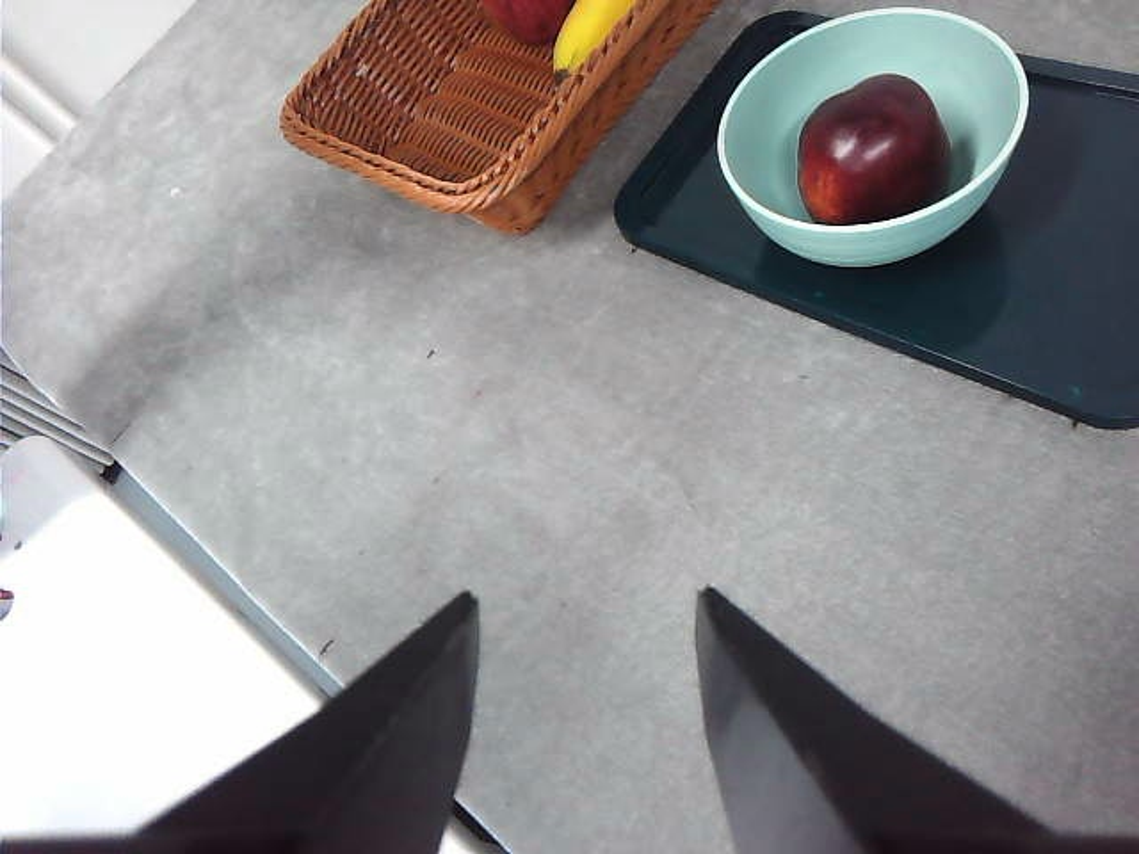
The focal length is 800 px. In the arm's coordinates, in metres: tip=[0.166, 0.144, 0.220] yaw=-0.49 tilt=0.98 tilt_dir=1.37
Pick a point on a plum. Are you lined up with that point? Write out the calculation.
Plum: at (872, 146)
Where the gripper would land, going straight down: (798, 789)
Gap right in the image ≈ 0.069 m
Gap up in the image ≈ 0.227 m
Image right, in the arm's axes = (cos(yaw), sin(yaw)) = (cos(-0.49), sin(-0.49)) = (0.882, -0.471)
Image up, in the arm's axes = (-sin(yaw), cos(yaw)) = (0.471, 0.882)
Move = gap right * image right + gap up * image up = 0.069 * (0.882, -0.471) + 0.227 * (0.471, 0.882) = (0.168, 0.168) m
Goal = tip + move = (0.166, 0.144) + (0.168, 0.168) = (0.334, 0.312) m
Length of the move = sqrt(0.168^2 + 0.168^2) = 0.238 m
Lined up (within 0.02 m)? 0.238 >= 0.02, so no
